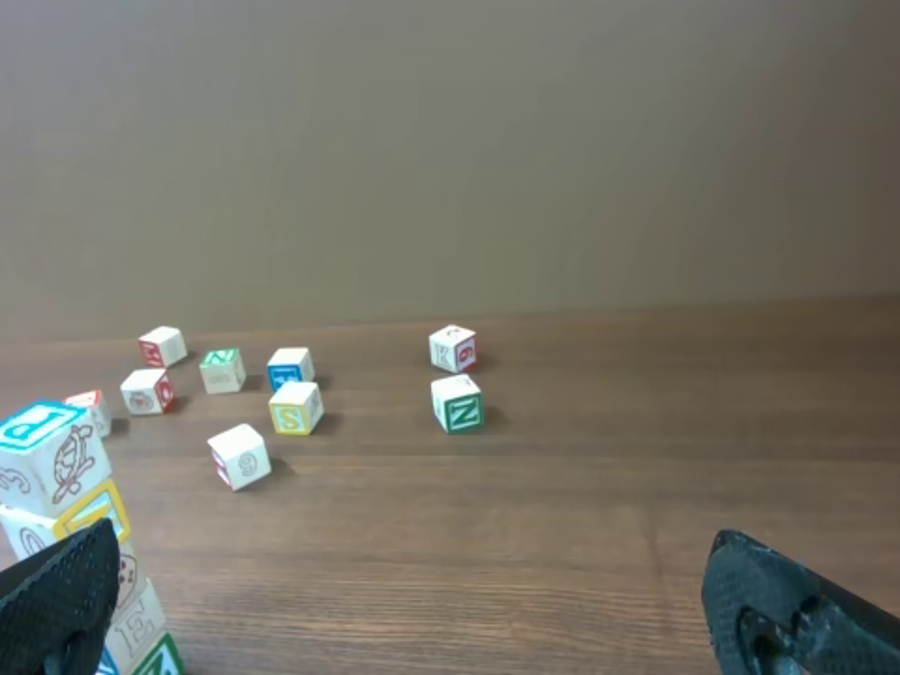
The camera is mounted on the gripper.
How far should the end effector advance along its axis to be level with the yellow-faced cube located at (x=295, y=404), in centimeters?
Moving straight along its axis, the tool tip reaches the level of the yellow-faced cube located at (x=295, y=404) after 32.8 centimeters.
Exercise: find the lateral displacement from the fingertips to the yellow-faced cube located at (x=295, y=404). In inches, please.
The lateral move that lines the hand up with the yellow-faced cube located at (x=295, y=404) is 3.6 inches left.
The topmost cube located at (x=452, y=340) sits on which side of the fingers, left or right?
Relative to the end effector, the topmost cube located at (x=452, y=340) falls on the right.
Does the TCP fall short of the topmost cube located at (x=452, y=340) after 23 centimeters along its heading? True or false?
True.
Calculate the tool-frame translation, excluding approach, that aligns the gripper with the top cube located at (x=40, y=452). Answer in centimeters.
Aligning the claw with the top cube located at (x=40, y=452) in gripper coordinates takes 13.0 centimeters left and 5.3 centimeters down.
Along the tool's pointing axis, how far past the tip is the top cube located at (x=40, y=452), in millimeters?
The axial distance from the jaws to the top cube located at (x=40, y=452) is 102 millimeters.
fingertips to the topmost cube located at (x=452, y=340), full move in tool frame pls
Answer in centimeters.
Using the gripper's own axes, the move from the fingertips to the topmost cube located at (x=452, y=340) is 3.2 centimeters right, 15.3 centimeters down and 41.1 centimeters forward.
